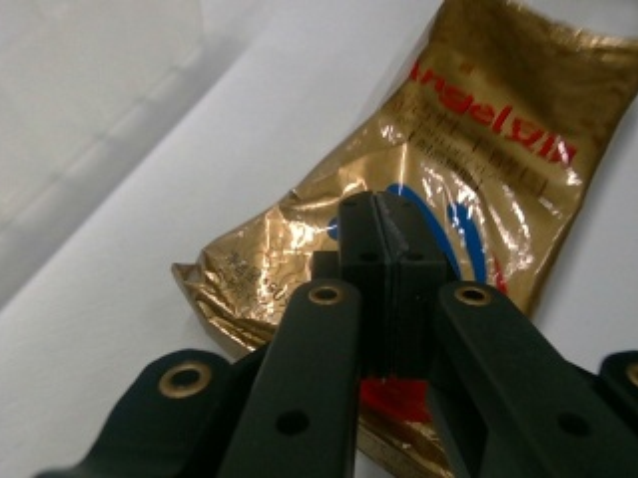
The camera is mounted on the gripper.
1. Is the surface at column 405, row 311 nearer the camera than the surface at column 471, row 36 is?
Options: No | Yes
Yes
2. Estimate the distance that separates the translucent wall @ column 24, row 130 and the pouch @ column 489, row 150.
Options: 15.1 cm | 7.4 cm
15.1 cm
3. the depth at the pouch @ column 489, row 150?
Options: 12.8 cm | 20.6 cm | 33.0 cm
12.8 cm
4. How far away from the viewer does the surface at column 601, row 236 sit?
Options: 108.5 cm | 14.8 cm | 55.9 cm | 28.8 cm
14.8 cm
5. depth of the translucent wall @ column 24, row 130
Options: 24.4 cm | 14.8 cm
14.8 cm
6. How far off is the surface at column 585, row 158 from whoever took this picture?
Options: 25.0 cm | 13.3 cm | 7.1 cm
13.3 cm
